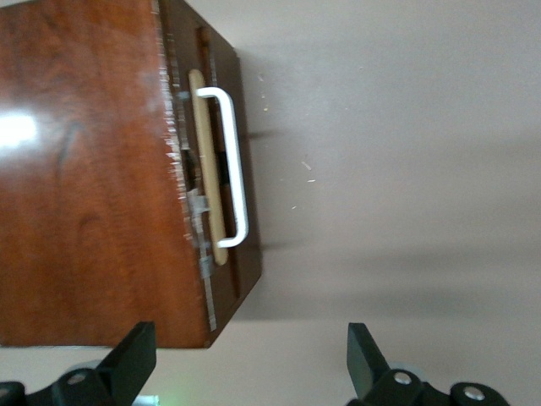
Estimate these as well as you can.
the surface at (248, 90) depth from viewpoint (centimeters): 48
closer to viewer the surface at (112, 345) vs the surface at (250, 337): surface at (112, 345)
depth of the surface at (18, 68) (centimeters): 31
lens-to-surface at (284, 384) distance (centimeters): 54
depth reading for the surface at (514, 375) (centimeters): 46
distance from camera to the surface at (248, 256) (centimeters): 45
